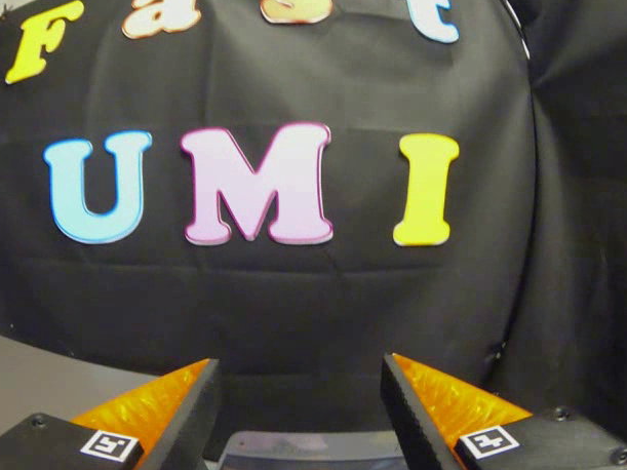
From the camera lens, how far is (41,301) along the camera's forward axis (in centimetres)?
72.7

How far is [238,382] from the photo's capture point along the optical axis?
837mm

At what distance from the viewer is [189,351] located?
806 millimetres

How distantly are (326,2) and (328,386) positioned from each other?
3.977 ft

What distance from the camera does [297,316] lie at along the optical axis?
2.662 ft

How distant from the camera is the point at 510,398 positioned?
81.6 cm

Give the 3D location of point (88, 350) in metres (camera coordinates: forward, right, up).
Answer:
(0.775, -0.682, -0.416)

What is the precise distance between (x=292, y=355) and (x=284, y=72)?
823 millimetres

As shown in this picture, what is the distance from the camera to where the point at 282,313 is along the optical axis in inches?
31.77

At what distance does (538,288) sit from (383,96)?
0.750 m

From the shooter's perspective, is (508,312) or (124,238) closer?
(124,238)

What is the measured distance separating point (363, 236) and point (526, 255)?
527 mm

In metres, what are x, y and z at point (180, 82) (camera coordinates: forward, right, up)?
(0.664, -0.319, 0.416)

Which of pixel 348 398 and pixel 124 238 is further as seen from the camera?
pixel 348 398

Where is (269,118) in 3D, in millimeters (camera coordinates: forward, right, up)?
(708, -100, 305)

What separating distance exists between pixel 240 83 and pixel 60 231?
0.653 meters

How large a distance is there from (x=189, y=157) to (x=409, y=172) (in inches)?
20.64

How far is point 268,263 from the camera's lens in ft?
2.552

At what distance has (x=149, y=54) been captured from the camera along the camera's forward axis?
0.634m

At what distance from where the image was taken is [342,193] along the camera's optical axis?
75.9 centimetres
